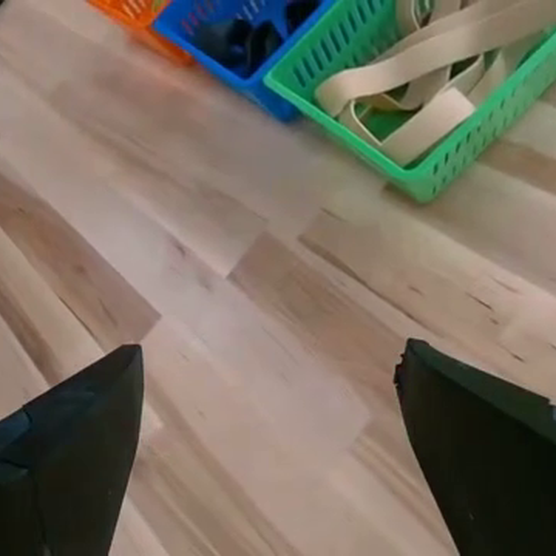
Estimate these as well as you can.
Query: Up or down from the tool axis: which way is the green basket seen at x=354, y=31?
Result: Shift up.
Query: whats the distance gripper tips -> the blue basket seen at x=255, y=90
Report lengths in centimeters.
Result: I'd put it at 21.8 cm.
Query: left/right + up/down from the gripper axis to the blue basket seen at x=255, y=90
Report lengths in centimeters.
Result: It's 0.4 cm right and 5.7 cm up.
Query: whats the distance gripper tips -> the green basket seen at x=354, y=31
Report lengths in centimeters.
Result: I'd put it at 24.9 cm.
